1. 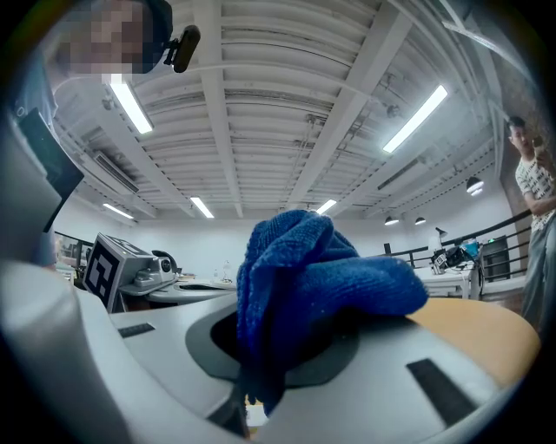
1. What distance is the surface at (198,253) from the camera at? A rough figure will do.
The depth is 3.4 m.
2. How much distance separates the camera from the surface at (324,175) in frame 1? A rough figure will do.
I'd say 2.7 m.
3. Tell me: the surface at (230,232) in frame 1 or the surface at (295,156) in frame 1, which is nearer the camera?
The surface at (295,156) in frame 1, it seems.
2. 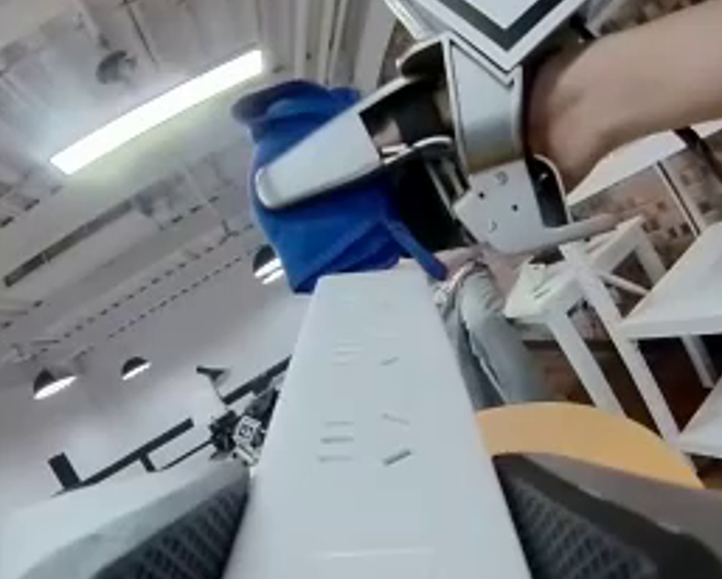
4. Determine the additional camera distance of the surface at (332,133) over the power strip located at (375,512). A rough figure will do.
Depth difference is 0.1 m.
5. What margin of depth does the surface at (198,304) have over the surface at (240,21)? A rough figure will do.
Just about 2.3 m.
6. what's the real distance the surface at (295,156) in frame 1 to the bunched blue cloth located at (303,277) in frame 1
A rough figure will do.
~2.4 m
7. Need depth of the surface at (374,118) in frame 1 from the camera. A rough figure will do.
I'd estimate 1.4 m.
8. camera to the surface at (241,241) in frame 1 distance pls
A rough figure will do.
Its depth is about 3.7 m.
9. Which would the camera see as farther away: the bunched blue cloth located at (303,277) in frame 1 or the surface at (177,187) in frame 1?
The surface at (177,187) in frame 1 is deeper.
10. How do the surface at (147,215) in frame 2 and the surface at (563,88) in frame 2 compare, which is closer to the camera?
Should be the surface at (563,88) in frame 2.
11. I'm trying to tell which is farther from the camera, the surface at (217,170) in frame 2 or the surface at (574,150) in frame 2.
The more distant is the surface at (217,170) in frame 2.
